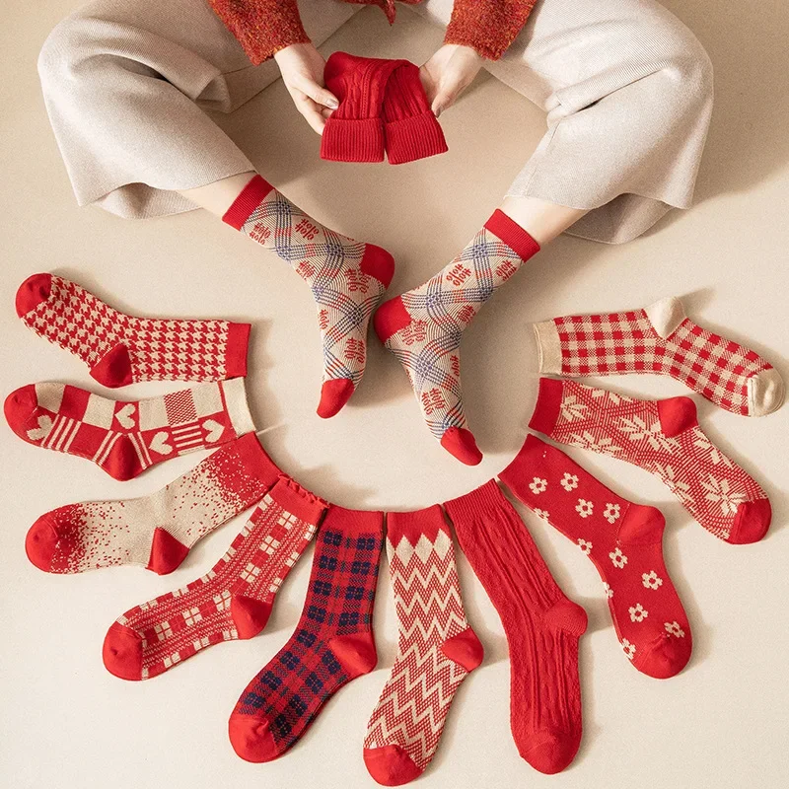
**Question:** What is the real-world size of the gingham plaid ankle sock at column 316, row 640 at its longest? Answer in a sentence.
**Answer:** Lengthwise, the gingham plaid ankle sock at column 316, row 640 comes in at around 28cm.

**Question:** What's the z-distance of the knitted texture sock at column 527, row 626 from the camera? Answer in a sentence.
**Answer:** From the viewpoint of this photo, the knitted texture sock at column 527, row 626 is 133cm away.

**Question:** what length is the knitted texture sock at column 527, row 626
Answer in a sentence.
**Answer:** Physically, the knitted texture sock at column 527, row 626 is about 29cm in length.

